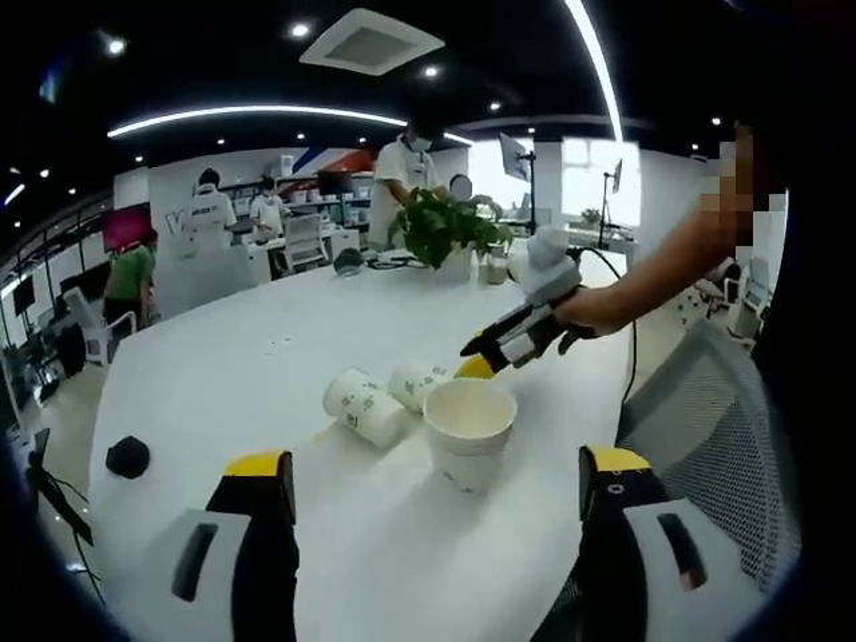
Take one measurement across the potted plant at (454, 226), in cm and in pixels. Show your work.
True size ≈ 24.7 cm
Edge pixels: (426, 265), (472, 202)
Size in pixels = √((472 - 426)² + (265 - 202)²) = 78 px
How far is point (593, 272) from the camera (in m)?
1.066
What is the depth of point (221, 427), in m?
0.298
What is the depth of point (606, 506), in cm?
5.9
